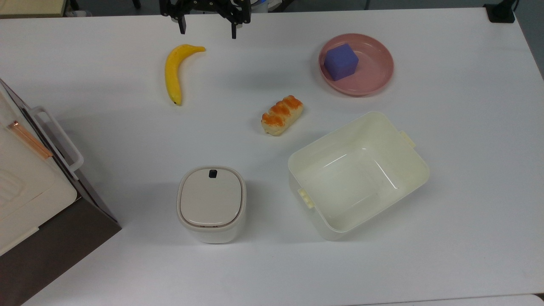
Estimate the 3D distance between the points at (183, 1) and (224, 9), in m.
0.073
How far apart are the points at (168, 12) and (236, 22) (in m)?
0.114
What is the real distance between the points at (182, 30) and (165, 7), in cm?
5.7
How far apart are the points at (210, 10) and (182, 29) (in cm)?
7.4
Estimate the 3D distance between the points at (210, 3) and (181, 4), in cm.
5.7
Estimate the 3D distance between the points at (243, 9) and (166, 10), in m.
0.130
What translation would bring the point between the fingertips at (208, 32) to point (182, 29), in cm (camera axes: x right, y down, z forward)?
-4.4, 0.0, -1.6
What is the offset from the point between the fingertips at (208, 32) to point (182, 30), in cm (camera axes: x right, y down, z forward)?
-4.4, 0.2, -1.6
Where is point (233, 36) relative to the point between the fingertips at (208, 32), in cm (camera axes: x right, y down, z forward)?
4.7, 1.0, -0.8
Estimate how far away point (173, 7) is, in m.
0.643
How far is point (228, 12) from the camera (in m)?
0.630
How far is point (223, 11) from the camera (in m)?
0.621
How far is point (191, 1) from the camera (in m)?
0.603
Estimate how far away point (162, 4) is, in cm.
62.1
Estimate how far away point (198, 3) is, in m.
0.605
